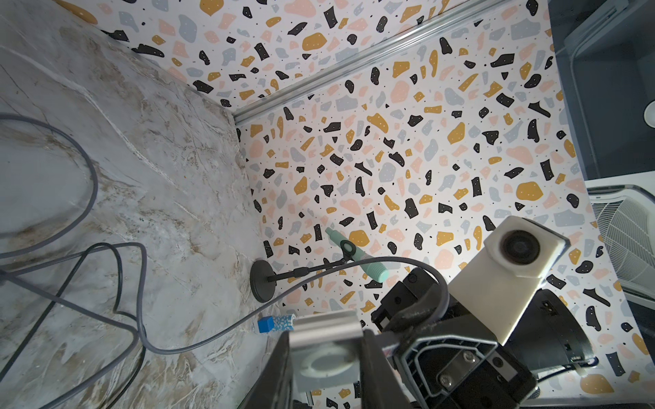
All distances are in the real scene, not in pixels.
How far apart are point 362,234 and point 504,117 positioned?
517 mm

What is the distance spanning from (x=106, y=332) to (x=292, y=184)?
566 millimetres

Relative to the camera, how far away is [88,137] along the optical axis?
34.6cm

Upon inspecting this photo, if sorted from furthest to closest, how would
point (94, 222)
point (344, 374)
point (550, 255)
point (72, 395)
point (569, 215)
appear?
point (569, 215) → point (94, 222) → point (72, 395) → point (550, 255) → point (344, 374)

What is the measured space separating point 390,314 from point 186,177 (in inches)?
19.45

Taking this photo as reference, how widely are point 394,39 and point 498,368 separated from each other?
2.520ft

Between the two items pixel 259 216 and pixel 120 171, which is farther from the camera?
pixel 259 216

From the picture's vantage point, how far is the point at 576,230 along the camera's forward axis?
641mm

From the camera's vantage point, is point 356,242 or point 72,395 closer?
point 72,395

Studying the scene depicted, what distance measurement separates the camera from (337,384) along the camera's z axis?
0.214ft

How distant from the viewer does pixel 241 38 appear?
526 mm

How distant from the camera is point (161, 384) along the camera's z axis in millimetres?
355

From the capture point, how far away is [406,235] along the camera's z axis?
0.732 metres

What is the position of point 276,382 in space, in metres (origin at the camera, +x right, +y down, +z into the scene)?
(-0.013, 0.045, 0.065)

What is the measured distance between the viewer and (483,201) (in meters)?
0.686

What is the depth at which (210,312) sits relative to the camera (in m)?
0.476

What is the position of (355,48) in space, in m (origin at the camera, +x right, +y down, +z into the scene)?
(0.091, -0.443, 0.661)
